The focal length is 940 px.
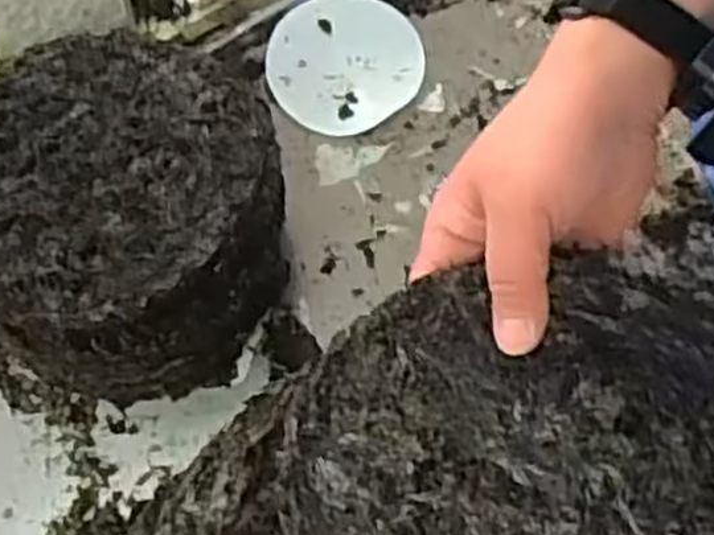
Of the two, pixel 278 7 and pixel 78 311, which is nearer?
pixel 78 311

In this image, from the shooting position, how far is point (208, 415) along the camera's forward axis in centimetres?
63.2

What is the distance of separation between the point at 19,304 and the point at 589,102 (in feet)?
1.016

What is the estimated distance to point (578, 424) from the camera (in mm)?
372

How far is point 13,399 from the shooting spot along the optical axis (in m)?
0.632

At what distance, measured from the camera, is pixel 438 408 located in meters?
0.371

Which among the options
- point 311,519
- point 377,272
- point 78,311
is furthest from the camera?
point 377,272

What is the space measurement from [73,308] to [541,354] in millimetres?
253

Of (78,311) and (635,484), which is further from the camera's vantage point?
(78,311)

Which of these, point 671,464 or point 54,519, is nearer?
point 671,464

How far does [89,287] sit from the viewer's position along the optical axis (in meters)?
0.503

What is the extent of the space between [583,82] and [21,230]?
0.312 m

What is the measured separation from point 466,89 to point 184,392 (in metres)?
0.305

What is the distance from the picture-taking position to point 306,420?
0.365 m

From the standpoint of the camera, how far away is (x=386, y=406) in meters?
0.370

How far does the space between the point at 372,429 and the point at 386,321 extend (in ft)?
0.142

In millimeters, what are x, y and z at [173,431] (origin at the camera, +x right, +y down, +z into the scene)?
(-122, 109, 628)

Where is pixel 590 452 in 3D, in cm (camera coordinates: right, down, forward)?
(8.9, 7.1, 36.9)

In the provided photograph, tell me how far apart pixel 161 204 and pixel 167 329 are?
0.241 ft

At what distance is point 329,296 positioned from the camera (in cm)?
65.9

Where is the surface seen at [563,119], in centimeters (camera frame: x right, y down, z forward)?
(7.9, -5.7, 36.3)

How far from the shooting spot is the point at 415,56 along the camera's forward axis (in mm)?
719

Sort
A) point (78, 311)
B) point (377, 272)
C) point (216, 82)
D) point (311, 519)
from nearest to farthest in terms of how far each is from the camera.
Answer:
point (311, 519)
point (78, 311)
point (216, 82)
point (377, 272)
